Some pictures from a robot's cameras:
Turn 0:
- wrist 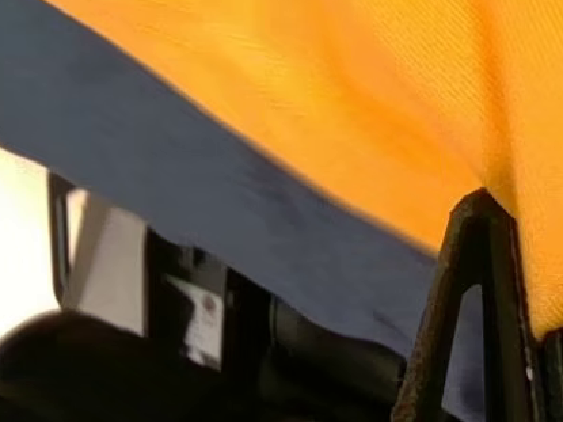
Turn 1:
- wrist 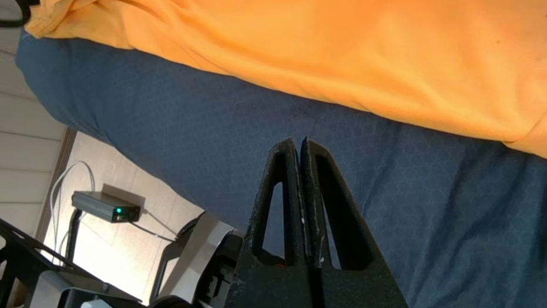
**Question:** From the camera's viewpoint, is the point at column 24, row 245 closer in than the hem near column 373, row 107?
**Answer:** no

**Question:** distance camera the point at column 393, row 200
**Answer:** 24.1cm

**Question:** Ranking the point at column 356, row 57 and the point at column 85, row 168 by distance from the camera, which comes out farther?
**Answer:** the point at column 85, row 168

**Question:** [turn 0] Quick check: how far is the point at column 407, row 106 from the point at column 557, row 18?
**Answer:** 2.9cm

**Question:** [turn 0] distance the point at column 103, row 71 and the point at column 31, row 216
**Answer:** 102.4cm

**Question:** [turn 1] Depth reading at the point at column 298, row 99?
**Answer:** 28.8cm

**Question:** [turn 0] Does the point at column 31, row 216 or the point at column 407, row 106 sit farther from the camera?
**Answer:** the point at column 31, row 216

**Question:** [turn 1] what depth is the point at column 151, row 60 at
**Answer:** 37.4cm

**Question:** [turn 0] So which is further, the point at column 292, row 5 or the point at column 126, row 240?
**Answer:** the point at column 126, row 240

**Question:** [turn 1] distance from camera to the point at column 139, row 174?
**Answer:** 120.6cm

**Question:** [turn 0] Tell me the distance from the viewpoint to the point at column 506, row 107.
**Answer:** 11.0cm

